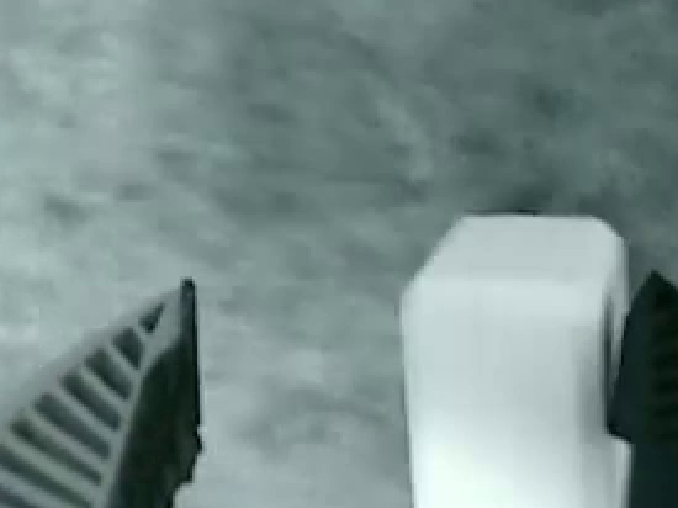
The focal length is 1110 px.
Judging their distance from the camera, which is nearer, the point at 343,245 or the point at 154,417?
the point at 154,417

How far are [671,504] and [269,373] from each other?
66 millimetres

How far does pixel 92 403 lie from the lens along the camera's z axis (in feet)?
0.34

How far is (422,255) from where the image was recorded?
5.68 inches

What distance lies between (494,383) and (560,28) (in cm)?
4.6

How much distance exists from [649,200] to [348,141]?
39 millimetres

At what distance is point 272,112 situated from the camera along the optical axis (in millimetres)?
137

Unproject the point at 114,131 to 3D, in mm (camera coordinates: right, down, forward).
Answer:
(-28, -15, 137)

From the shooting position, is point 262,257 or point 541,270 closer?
point 541,270

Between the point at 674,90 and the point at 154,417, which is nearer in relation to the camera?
the point at 154,417

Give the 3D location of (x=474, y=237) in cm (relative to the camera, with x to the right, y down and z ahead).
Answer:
(1.6, -0.2, 13.0)

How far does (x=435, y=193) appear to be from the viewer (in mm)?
142

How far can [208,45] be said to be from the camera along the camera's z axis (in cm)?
13.4

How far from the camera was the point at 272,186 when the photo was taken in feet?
0.46

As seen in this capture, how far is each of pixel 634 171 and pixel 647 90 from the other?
11mm

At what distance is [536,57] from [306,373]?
50 millimetres

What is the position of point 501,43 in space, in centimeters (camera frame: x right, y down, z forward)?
(2.0, -2.6, 13.6)

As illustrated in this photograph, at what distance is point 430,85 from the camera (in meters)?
0.14

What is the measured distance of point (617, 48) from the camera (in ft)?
0.45

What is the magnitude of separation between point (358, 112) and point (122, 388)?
0.05 metres

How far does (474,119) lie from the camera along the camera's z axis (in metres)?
0.14
